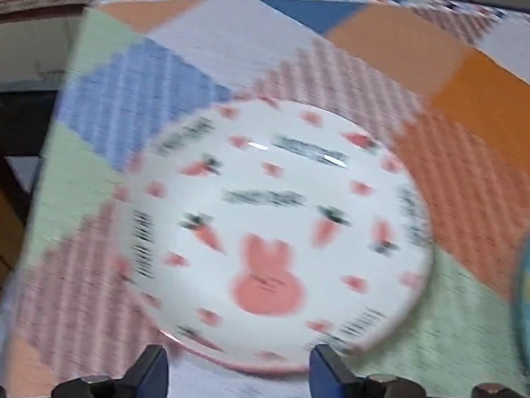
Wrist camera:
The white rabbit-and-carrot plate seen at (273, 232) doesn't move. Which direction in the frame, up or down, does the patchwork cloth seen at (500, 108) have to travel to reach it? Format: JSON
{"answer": "down"}

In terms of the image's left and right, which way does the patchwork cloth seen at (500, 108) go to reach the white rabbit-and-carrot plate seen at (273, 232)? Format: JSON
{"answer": "left"}

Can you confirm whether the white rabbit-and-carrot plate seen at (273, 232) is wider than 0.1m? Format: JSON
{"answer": true}

